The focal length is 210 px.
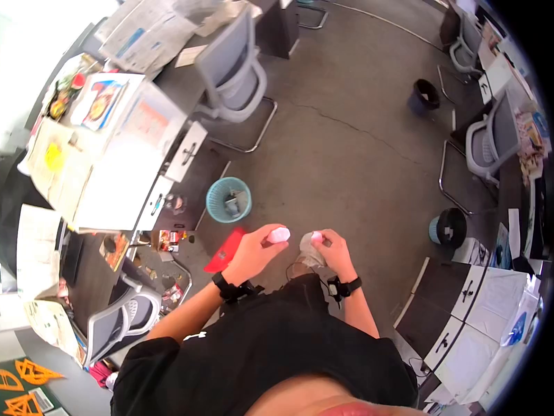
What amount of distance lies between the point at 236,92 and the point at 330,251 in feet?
3.190

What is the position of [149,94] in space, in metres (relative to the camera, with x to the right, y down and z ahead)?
(-0.436, -0.416, 0.584)

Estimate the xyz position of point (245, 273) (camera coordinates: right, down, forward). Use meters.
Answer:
(-0.059, 0.132, 0.412)

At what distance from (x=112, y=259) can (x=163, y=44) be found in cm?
123.8

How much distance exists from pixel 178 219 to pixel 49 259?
0.876 m

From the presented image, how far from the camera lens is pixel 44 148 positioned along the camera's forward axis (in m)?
0.461

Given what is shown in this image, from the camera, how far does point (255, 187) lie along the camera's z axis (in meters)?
1.600

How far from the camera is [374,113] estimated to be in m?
1.544

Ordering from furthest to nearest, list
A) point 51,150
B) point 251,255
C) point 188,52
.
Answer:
1. point 188,52
2. point 51,150
3. point 251,255

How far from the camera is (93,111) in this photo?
0.512 meters

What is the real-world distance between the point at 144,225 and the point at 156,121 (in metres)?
0.531

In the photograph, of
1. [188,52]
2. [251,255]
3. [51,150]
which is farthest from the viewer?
[188,52]

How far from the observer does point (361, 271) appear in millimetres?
1588

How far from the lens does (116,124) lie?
51.6 cm

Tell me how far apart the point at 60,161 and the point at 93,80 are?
43.3 cm

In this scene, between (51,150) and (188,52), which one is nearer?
(51,150)

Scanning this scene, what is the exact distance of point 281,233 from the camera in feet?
1.451

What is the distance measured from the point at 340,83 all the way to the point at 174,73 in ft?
4.383

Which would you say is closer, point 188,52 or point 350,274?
point 350,274

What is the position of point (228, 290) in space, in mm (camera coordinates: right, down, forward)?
(-92, 166, 398)

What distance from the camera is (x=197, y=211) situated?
1.300 meters

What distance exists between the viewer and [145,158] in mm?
728
